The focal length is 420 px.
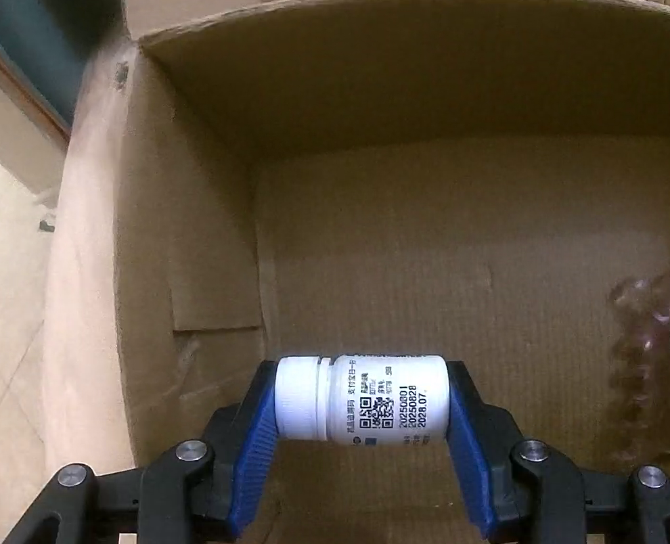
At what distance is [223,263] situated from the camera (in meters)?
0.157

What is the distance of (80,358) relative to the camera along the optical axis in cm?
23.4

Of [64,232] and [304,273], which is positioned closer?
[304,273]

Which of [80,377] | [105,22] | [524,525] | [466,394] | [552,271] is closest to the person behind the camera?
[524,525]

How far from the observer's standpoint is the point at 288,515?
0.178 meters

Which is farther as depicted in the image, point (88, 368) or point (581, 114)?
point (88, 368)

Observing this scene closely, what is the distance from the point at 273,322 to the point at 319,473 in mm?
75

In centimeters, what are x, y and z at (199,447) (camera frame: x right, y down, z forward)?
(-2.9, 3.7, 7.9)

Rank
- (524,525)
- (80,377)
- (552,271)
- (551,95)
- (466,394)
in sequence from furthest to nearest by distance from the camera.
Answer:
(80,377) → (552,271) → (551,95) → (466,394) → (524,525)

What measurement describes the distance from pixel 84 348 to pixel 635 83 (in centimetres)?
32.9

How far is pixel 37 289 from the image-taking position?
2.840 ft

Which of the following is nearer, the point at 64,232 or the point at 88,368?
the point at 88,368

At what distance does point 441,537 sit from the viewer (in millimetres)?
146

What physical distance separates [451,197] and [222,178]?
102 mm

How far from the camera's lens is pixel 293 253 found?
0.640 feet

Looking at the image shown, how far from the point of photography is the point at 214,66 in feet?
0.374

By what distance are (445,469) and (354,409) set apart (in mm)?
100

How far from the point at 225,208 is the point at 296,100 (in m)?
0.051

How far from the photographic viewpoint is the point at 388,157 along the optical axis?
0.628 ft

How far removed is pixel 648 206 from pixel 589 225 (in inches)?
1.60

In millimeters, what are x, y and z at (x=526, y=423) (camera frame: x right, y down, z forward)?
(87, 71, 169)

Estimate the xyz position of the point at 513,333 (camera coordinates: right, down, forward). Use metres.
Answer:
(0.080, 0.028, 0.175)

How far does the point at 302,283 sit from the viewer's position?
193 mm
